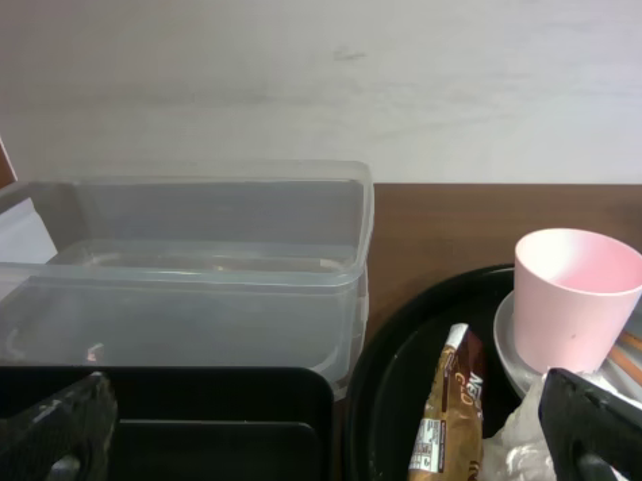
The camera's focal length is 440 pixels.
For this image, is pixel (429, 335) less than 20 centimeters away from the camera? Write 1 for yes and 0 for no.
0
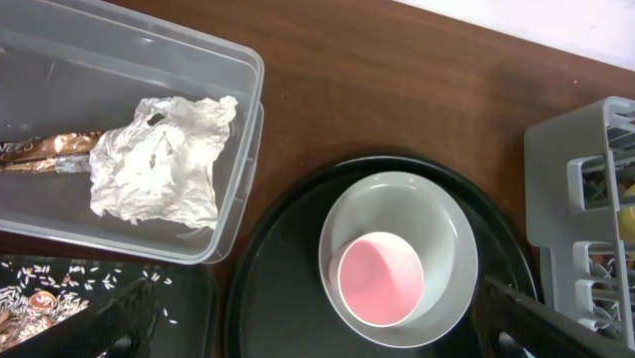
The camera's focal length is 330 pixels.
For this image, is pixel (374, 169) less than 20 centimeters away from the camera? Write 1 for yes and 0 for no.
0
